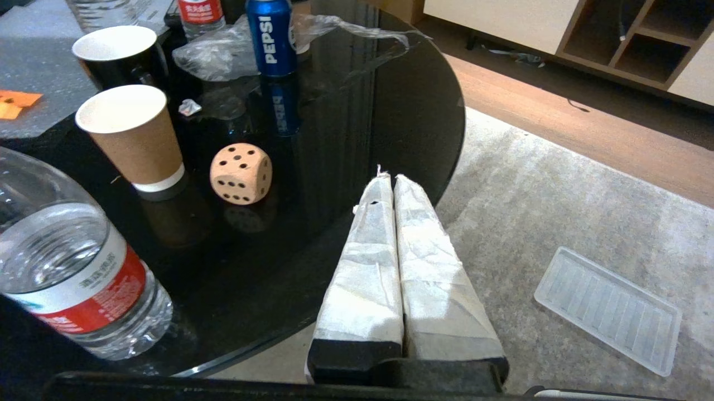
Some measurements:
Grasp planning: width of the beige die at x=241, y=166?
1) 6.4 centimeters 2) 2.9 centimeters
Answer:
1
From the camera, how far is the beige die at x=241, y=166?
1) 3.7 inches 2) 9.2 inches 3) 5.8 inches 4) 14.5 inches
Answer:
4
